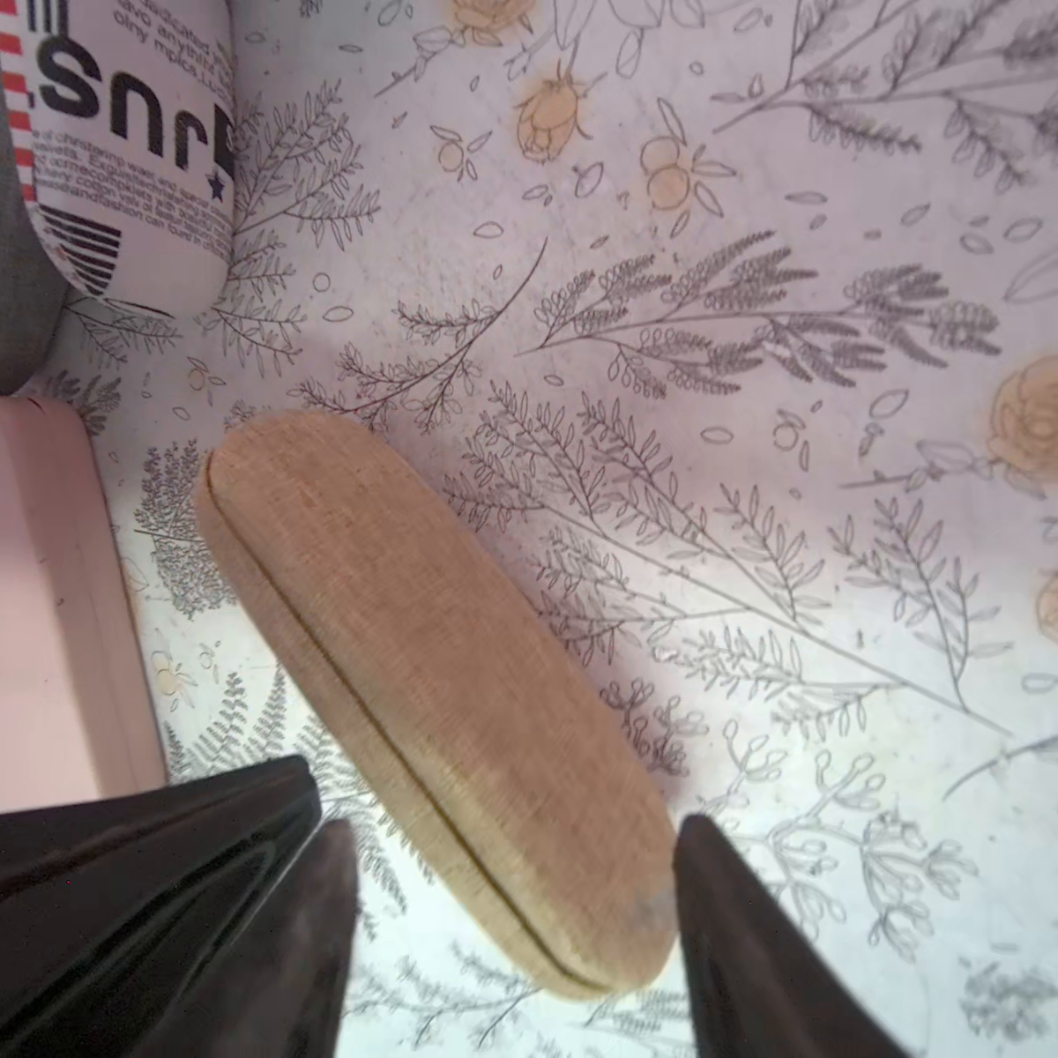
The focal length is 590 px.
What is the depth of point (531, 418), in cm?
17.8
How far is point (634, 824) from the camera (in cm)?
14.1
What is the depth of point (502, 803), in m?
0.125
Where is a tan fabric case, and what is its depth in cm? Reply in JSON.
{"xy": [483, 740], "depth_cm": 12.9}
